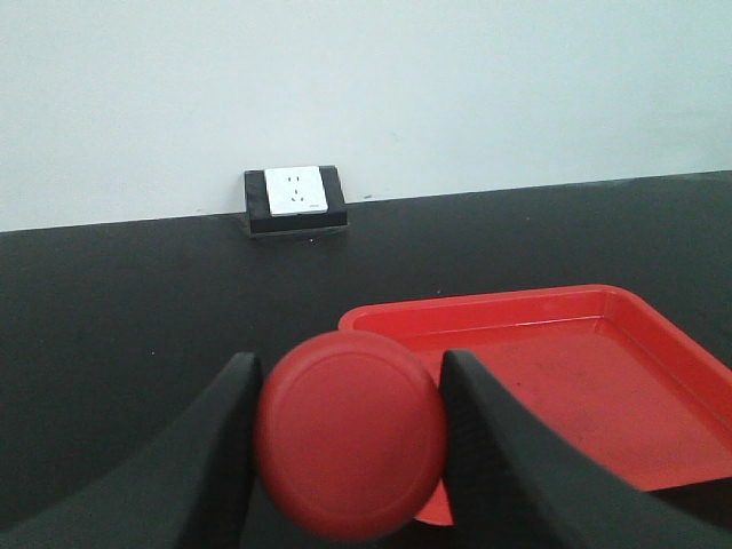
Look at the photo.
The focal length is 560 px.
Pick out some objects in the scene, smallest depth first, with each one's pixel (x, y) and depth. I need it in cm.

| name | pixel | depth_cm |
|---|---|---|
| red plastic tray | [598, 365] | 55.2 |
| white power outlet | [294, 190] | 85.4 |

